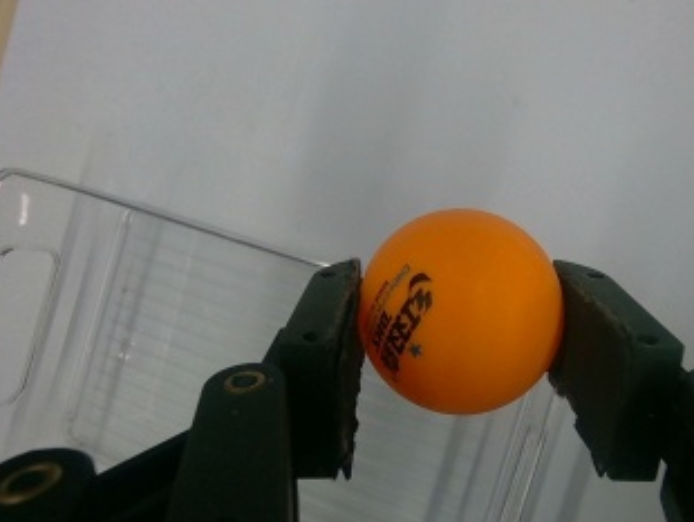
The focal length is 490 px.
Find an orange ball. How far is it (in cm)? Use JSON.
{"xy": [462, 294], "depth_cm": 7.4}
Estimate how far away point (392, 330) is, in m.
0.076
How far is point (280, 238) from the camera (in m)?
0.277
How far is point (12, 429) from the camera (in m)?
0.315
